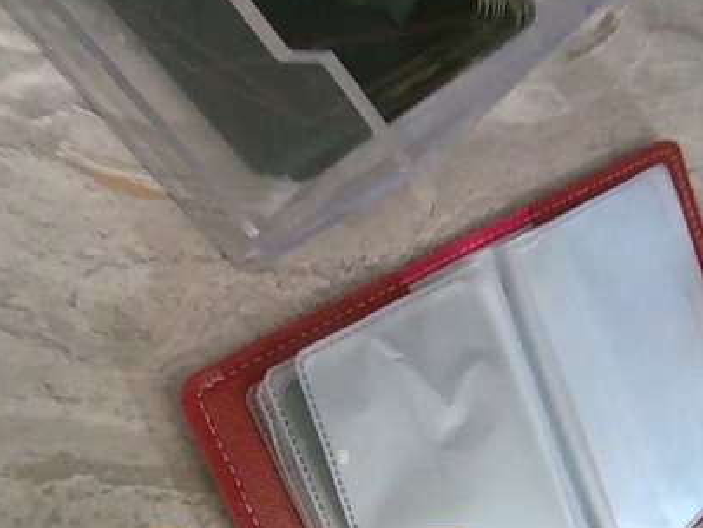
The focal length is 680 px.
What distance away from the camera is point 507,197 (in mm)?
181

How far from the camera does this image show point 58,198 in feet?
0.418

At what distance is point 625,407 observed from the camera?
0.182m

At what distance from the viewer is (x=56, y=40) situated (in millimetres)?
130

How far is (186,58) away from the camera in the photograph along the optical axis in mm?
142

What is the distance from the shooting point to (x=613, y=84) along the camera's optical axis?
7.97 inches

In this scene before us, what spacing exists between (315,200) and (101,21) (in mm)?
57

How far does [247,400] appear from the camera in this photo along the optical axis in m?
0.138

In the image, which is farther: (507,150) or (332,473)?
(507,150)

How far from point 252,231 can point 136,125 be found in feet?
0.105

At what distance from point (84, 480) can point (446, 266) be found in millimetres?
94

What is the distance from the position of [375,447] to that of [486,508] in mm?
32

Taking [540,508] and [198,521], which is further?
[540,508]

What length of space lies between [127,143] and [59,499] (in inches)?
2.78

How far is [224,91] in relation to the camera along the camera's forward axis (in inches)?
5.70

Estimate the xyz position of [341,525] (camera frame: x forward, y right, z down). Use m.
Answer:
(0.141, -0.002, 0.055)

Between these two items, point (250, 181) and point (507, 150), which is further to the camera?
point (507, 150)

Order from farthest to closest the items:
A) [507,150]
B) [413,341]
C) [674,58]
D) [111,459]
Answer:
[674,58] > [507,150] > [413,341] > [111,459]

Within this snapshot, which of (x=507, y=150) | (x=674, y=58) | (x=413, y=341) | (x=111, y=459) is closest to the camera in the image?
(x=111, y=459)

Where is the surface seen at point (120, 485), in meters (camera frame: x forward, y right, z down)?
(0.128, -0.046, 0.044)

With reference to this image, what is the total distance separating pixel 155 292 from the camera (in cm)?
13.5

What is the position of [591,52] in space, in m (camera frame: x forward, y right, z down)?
(0.199, 0.066, -0.058)
